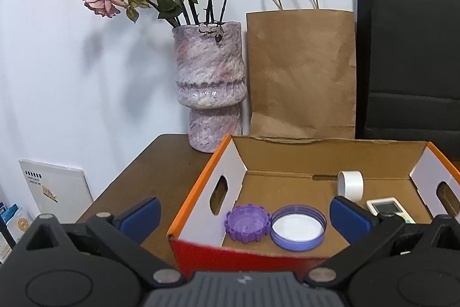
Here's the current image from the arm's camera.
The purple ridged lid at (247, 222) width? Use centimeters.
Probably around 5.4 cm.
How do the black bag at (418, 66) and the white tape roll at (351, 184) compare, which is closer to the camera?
The white tape roll is closer to the camera.
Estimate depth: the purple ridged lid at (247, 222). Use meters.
About 0.298 m from the camera.
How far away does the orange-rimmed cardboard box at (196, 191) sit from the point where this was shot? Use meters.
The camera is 0.273 m from the orange-rimmed cardboard box at (196, 191).
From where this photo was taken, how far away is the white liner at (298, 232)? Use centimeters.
Its depth is about 29.3 cm.
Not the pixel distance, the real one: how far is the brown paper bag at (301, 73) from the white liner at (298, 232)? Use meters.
approx 0.291 m
